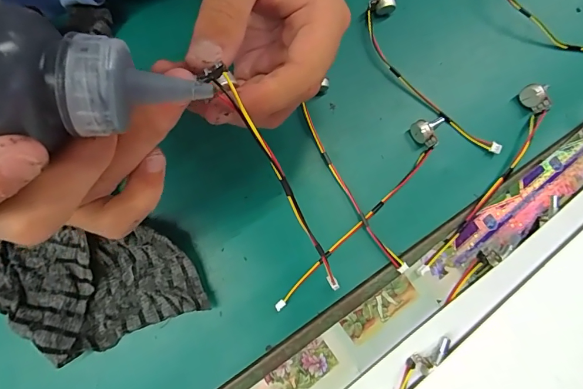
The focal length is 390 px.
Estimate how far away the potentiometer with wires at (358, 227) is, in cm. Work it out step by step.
Edge pixels: (429, 121), (279, 311)
Real span: about 17.0 cm
Apparent span = sqrt((429 - 279)^2 + (311 - 121)^2) = 242 px
Distance = focal length * real span / apparent span = 390 * 17.0 / 242 = 27.4 cm
